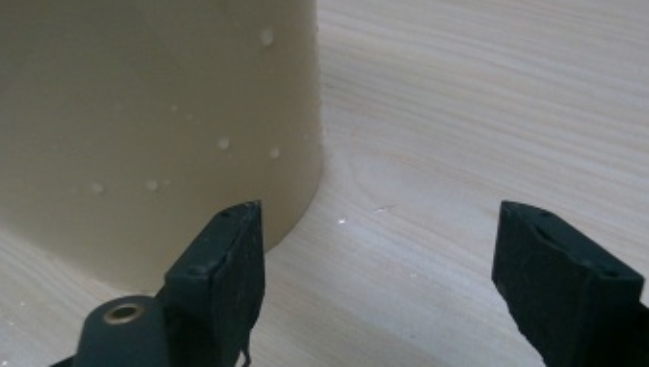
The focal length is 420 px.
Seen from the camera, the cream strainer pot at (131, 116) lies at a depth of 100mm.
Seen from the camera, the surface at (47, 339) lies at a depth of 163mm.
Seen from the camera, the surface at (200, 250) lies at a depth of 77mm.
